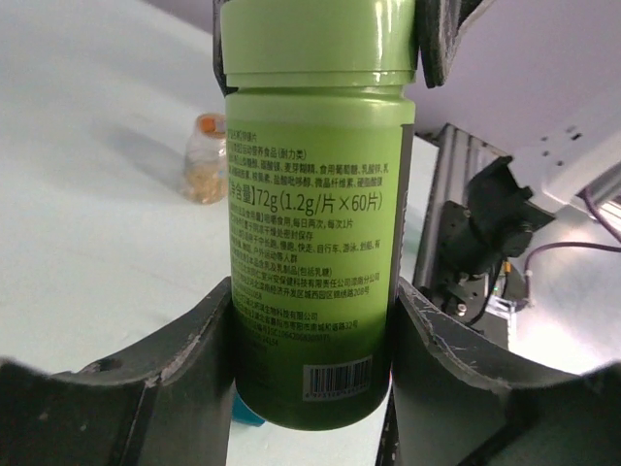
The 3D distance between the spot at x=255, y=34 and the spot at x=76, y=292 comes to 358 mm.
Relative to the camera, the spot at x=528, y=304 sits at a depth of 535 mm.
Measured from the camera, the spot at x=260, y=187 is 97 mm away.
